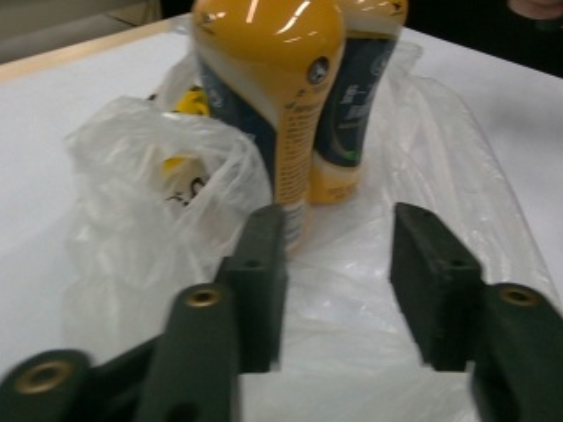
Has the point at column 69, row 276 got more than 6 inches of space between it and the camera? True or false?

True.

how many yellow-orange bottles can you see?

there are two of them.

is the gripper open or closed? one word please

open

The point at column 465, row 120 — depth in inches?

13.8 inches.

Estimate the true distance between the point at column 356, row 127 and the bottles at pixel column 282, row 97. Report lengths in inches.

3.3 inches.

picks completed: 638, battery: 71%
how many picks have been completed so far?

638 picks

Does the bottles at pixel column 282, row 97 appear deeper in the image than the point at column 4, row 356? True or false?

False.

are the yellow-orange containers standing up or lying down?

they're standing upright.

